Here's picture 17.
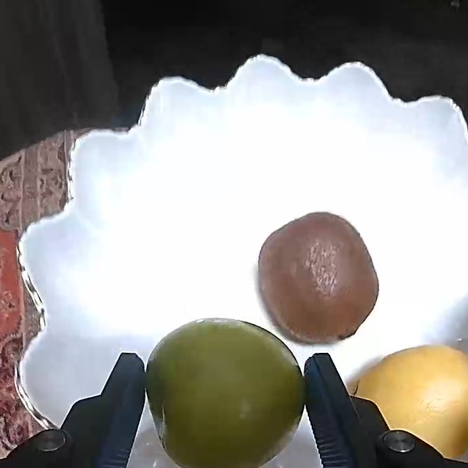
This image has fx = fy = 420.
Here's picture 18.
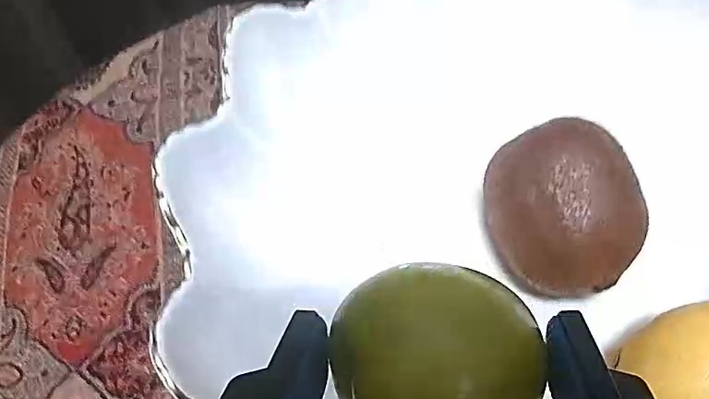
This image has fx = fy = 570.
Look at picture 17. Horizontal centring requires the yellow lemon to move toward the left.
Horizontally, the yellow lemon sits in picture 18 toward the right.
